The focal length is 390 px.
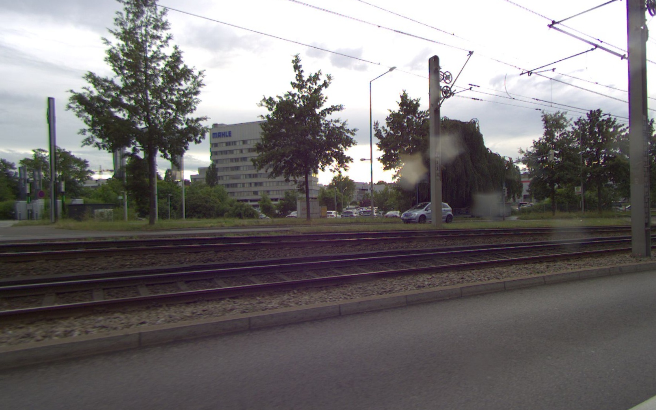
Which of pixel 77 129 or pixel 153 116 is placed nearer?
pixel 153 116

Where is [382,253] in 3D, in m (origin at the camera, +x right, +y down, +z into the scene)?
(1.39, 1.18, 9.80)

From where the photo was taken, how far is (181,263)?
26.2ft

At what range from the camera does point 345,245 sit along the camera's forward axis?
1085 centimetres

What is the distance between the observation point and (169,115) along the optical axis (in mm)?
23816

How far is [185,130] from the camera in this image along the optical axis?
71.7ft

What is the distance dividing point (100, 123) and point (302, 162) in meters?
13.2

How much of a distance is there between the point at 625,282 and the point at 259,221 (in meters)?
19.8

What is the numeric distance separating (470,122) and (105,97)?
105ft

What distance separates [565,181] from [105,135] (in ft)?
166

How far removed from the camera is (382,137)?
106 ft

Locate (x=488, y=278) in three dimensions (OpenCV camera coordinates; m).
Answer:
(2.71, 1.20, 6.51)

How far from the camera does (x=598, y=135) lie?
46244mm

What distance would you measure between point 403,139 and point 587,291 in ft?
87.5

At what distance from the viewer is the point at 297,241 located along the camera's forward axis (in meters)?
10.7

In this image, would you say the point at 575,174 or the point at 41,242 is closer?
the point at 41,242

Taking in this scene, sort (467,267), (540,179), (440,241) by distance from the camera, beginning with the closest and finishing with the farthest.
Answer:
1. (467,267)
2. (440,241)
3. (540,179)

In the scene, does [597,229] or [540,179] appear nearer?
[597,229]

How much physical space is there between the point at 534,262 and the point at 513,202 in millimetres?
43863

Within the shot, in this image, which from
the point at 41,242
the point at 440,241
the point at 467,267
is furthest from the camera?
the point at 440,241

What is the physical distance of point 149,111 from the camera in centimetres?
1919

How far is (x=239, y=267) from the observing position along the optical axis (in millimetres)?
7880

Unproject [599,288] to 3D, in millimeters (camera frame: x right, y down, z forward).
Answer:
(4670, 1384, 6608)
